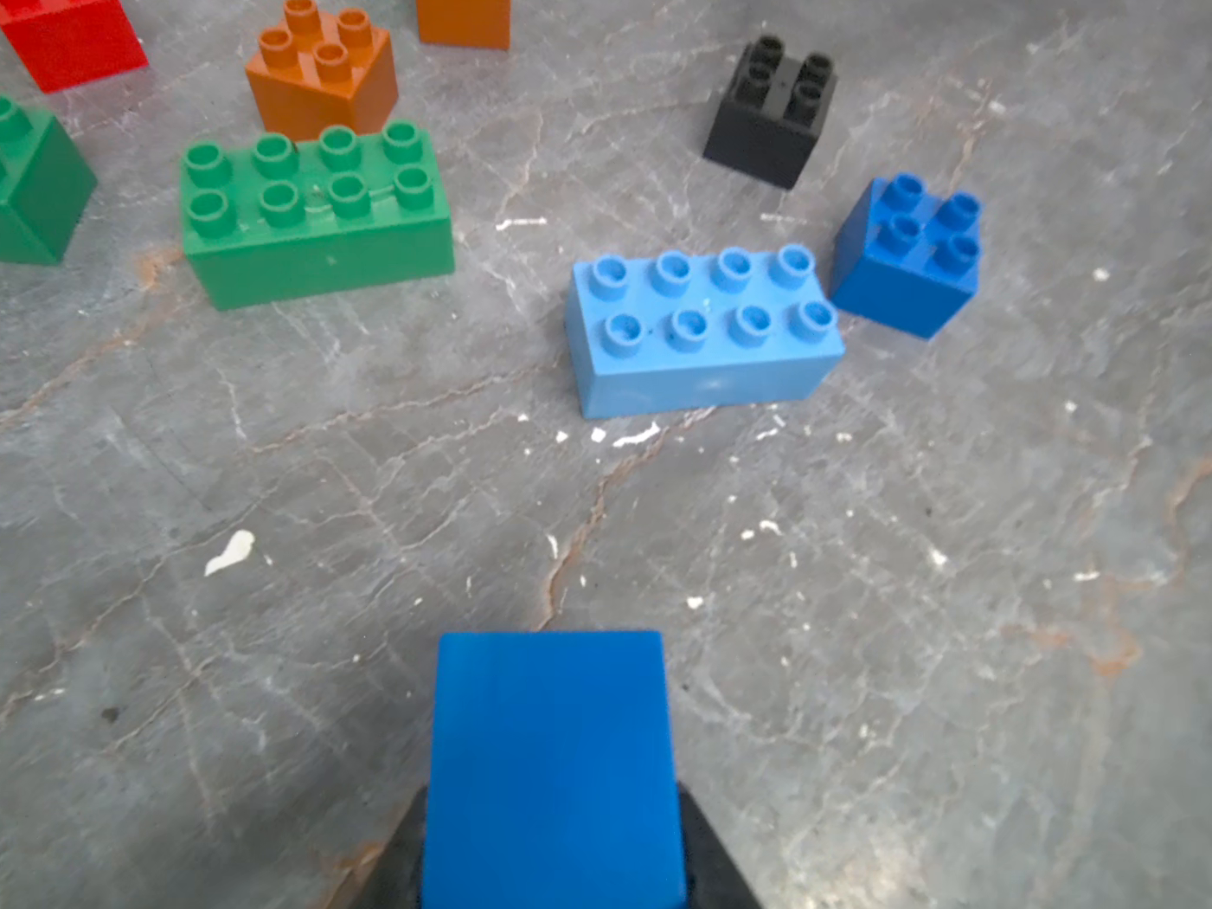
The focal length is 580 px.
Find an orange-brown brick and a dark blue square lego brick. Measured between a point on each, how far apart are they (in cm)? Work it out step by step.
Orange-brown brick: pixel (321, 69), depth ≈ 16.0 cm
Dark blue square lego brick: pixel (909, 239), depth ≈ 15.3 cm
Offset across the image ≈ 16.5 cm
Depth offset = 16.0 - 15.3 = 0.7 cm
Distance = sqrt(offset across the image^2 + depth offset^2) = sqrt(16.5^2 + 0.7^2) = 16.5 cm
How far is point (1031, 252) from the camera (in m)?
0.19
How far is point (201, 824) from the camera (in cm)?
10.7
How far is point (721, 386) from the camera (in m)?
0.15
